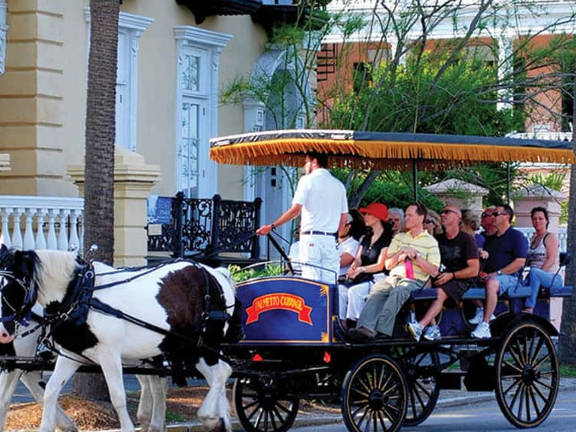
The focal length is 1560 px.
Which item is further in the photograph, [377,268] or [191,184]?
[191,184]

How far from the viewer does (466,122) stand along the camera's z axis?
24.4 m

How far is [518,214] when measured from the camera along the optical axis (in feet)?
87.8

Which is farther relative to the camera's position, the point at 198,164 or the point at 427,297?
the point at 198,164

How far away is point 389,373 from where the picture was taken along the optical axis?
13.4 m

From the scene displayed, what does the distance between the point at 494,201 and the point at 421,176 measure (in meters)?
1.43

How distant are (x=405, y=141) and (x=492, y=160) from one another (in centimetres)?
124

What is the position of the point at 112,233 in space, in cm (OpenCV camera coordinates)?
(-172, 17, 1524)

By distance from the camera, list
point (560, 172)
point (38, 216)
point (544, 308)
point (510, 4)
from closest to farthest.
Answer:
point (544, 308) → point (38, 216) → point (510, 4) → point (560, 172)

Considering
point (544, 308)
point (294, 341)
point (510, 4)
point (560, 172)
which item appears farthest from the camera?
point (560, 172)

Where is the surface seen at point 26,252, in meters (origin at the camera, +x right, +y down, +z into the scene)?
(-2.05, 0.28, 12.22)

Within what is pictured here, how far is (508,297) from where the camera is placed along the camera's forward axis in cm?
1500

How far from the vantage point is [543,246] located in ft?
59.3

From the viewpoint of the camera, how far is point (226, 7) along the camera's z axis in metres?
25.1

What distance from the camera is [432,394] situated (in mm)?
14826

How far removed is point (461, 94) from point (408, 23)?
1297mm

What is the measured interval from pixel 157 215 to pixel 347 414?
10.4 m

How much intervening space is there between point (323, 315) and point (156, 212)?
10036mm

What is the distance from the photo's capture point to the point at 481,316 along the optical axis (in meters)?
14.7

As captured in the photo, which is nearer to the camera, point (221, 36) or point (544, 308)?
point (544, 308)

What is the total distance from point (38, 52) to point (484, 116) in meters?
8.81

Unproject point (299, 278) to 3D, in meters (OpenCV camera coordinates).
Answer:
(0.10, 0.54, 13.32)

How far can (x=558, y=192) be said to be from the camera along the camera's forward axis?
30417mm
